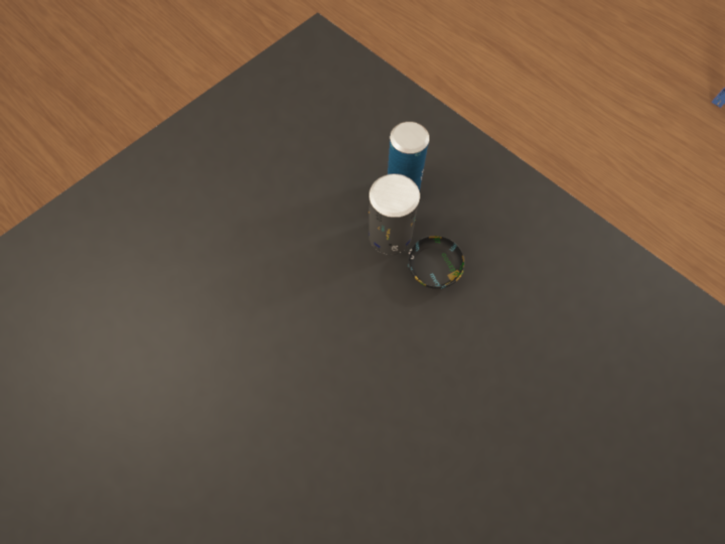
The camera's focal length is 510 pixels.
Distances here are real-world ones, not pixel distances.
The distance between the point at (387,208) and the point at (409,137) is 10.9 cm.
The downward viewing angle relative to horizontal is 66°.
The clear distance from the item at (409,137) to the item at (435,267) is 7.6 cm.
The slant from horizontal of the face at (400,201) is 0°.
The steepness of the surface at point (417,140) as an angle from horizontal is 1°.
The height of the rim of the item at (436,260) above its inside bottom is 2.1 cm.
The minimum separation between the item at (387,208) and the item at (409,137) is 2.8 cm.
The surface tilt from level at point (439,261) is 0°.
